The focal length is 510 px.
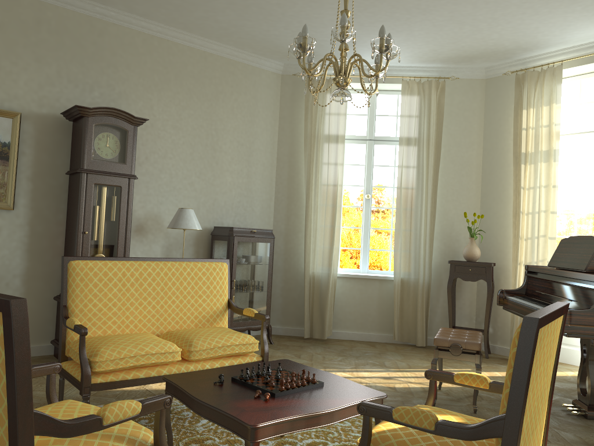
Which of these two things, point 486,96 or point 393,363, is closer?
point 393,363

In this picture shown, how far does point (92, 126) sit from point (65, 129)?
506 mm

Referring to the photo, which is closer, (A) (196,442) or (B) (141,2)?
(A) (196,442)

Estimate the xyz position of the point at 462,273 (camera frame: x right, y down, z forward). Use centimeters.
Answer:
(200, 61, 623)

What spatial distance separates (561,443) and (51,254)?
4723mm

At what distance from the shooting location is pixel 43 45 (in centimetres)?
509

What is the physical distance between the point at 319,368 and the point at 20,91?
3980mm

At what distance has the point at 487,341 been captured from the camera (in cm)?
629

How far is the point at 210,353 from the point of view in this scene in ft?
11.5

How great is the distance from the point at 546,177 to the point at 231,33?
3.96 m

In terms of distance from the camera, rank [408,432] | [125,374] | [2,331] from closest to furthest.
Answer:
[2,331], [408,432], [125,374]

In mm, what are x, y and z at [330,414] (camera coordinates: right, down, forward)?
(159, 913, 2456)

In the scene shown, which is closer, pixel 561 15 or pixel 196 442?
pixel 196 442

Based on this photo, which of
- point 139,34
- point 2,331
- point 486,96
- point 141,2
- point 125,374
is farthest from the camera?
point 486,96

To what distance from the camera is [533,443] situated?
1945 millimetres

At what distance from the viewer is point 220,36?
602 cm

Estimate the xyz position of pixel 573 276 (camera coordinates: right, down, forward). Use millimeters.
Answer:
(2093, 406, 3888)

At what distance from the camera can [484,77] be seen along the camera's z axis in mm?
6684

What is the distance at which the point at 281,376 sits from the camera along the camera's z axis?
289 cm

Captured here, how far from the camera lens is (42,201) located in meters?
5.10

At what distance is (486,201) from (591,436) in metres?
3.45

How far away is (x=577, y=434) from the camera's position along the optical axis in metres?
3.68

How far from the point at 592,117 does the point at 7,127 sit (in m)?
6.27
